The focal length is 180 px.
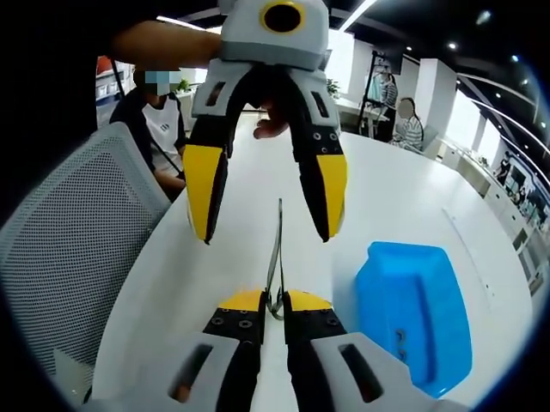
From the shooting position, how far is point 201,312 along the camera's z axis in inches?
5.51

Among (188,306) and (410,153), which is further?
(410,153)

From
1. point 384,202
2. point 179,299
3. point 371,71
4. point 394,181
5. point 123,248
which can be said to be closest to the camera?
point 179,299

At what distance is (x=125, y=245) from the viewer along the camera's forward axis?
178mm

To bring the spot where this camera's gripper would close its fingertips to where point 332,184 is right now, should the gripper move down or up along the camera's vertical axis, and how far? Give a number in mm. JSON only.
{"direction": "up", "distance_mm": 76}

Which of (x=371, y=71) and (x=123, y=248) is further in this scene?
(x=371, y=71)

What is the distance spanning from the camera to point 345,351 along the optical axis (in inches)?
1.94

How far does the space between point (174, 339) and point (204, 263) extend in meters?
0.091

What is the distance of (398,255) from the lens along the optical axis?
0.519 feet

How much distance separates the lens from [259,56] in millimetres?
93

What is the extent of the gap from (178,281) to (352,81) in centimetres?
454.0

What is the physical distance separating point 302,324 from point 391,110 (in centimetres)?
236.6

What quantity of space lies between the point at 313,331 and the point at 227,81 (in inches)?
5.71

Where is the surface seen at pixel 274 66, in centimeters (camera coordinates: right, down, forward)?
(-0.1, -10.5, 10.3)

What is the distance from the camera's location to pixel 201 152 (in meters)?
0.086

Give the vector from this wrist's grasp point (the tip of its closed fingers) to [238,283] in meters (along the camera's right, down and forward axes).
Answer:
(-0.042, 0.012, 0.043)

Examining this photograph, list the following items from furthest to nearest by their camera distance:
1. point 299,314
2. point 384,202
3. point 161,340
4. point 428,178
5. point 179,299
point 428,178
point 384,202
point 179,299
point 161,340
point 299,314

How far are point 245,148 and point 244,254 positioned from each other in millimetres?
302

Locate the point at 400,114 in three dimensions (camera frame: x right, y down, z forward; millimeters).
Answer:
(1394, -1073, 1482)

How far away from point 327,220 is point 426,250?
16.2 centimetres

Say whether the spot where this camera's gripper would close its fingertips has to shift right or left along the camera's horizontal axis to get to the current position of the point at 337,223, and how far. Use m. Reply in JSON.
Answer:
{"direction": "right", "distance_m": 0.029}

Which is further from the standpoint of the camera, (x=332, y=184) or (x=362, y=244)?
(x=362, y=244)

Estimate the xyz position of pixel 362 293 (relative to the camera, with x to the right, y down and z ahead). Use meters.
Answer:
(0.086, 0.084, 0.153)

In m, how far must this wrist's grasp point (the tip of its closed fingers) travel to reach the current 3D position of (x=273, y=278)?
0.053

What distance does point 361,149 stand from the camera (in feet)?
1.676

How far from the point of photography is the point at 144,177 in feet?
0.684

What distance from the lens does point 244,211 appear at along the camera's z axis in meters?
0.251
